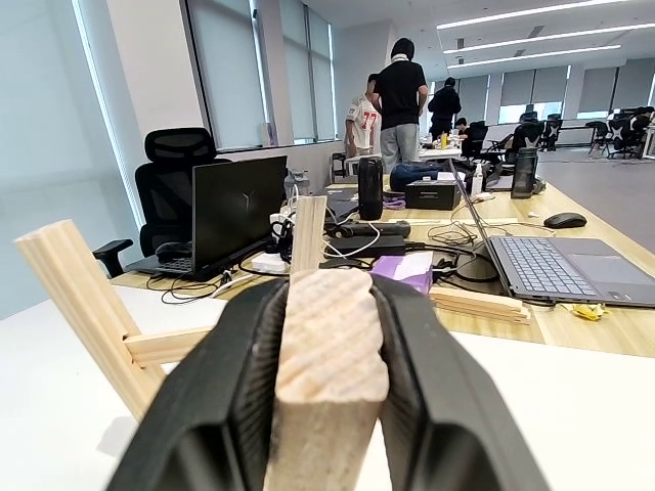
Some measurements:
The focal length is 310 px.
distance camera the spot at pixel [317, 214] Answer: 0.251m
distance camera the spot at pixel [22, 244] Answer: 0.175m
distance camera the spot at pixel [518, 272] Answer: 0.606m
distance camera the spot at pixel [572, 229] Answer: 0.842m
